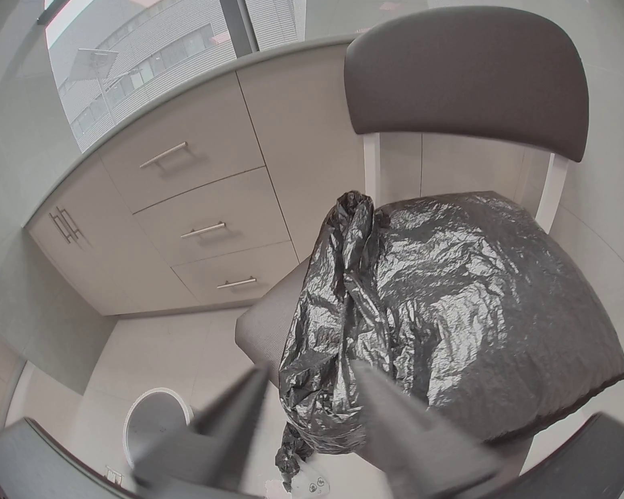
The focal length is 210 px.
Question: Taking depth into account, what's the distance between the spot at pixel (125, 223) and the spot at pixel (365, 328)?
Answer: roughly 740mm

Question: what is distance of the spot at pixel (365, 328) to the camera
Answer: 182mm or so.

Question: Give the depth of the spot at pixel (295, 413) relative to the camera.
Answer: The camera is 133mm from the spot at pixel (295, 413).

